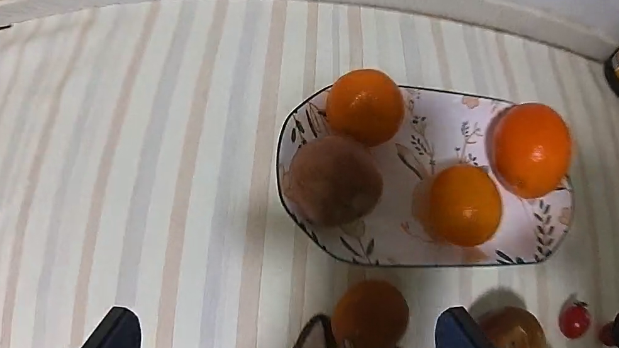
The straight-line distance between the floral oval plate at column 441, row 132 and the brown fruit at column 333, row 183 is 5.7 inches.
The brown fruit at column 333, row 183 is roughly 2.5 inches across.
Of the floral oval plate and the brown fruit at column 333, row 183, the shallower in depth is the brown fruit.
